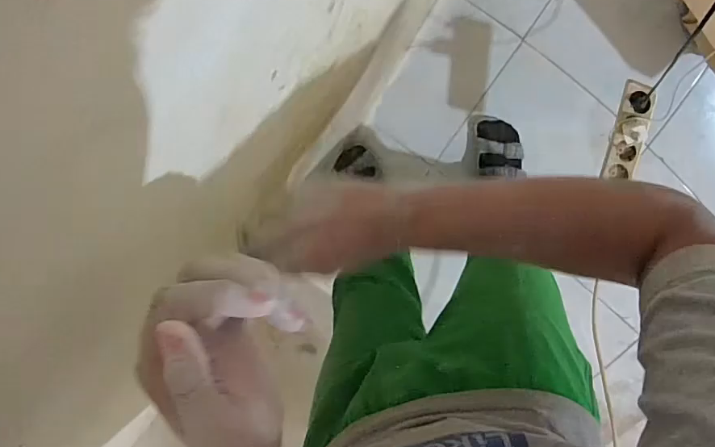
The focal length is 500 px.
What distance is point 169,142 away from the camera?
0.267m

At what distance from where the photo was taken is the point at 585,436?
1.398 ft

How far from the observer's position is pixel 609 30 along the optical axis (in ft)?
3.032

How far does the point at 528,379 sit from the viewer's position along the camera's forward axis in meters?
0.479

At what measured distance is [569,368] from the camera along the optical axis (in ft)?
1.648

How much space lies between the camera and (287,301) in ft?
0.744

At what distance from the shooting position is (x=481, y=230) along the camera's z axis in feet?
1.222
